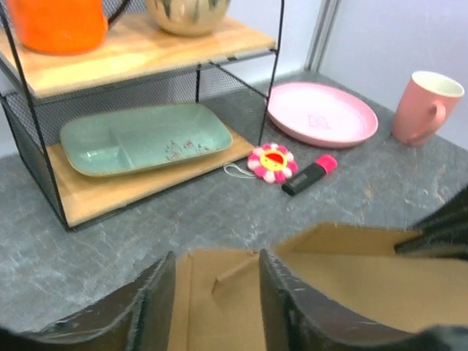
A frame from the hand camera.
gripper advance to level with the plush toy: 30 centimetres
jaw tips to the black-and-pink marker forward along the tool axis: 31 centimetres
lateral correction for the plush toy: right
